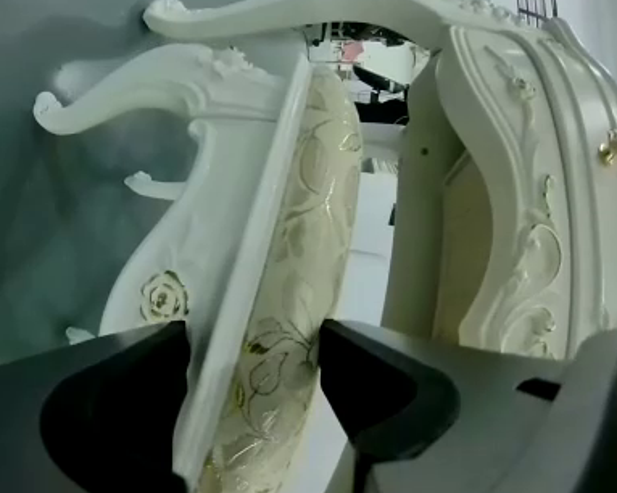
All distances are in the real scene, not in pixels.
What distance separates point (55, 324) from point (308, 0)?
2.252 ft

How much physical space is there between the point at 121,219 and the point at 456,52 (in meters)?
0.587

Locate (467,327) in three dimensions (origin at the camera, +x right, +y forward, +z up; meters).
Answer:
(0.116, 0.169, -0.061)

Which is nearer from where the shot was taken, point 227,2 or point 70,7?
point 70,7

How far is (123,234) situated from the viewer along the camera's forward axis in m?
0.412

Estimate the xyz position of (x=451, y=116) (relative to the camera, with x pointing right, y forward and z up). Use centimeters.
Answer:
(14.8, 21.3, 12.1)

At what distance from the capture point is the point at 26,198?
0.673ft

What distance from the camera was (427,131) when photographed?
1.552 feet

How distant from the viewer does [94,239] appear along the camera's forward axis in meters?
0.344

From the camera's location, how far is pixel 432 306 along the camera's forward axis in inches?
17.02

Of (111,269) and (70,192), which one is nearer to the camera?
(70,192)

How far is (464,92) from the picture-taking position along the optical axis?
0.606 feet

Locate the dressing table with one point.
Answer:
[527, 200]

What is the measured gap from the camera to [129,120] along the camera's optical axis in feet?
1.157

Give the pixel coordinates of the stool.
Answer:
(294, 216)

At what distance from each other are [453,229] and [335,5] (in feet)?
1.349

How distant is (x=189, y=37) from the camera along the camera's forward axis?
0.322 m

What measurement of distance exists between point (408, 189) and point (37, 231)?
68.7 cm

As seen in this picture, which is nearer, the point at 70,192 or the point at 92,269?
the point at 70,192
